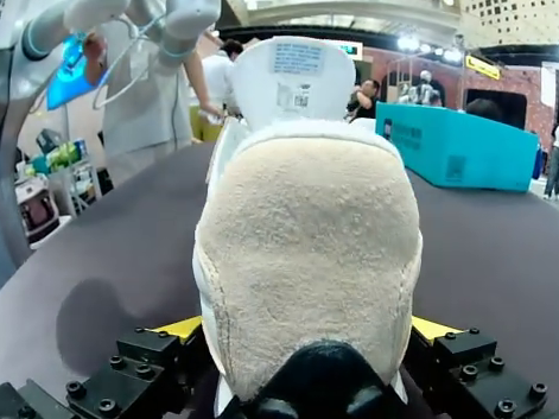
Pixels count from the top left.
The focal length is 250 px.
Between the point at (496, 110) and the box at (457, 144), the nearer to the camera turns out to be the box at (457, 144).
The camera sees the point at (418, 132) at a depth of 424 mm.
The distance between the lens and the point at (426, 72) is 3582 mm.
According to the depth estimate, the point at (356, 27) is 4391 mm from the camera.
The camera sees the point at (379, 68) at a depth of 4585 mm.
